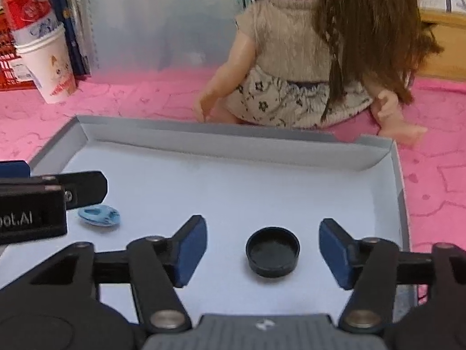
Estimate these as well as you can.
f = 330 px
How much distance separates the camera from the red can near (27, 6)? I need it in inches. 12.2 in
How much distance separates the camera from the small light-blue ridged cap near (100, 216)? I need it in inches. 8.8 in
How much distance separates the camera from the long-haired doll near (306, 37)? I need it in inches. 11.2 in
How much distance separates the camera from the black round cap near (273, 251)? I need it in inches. 8.1 in
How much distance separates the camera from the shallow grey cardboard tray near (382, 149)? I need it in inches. 9.8 in
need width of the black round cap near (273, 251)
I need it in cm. 3.4 cm
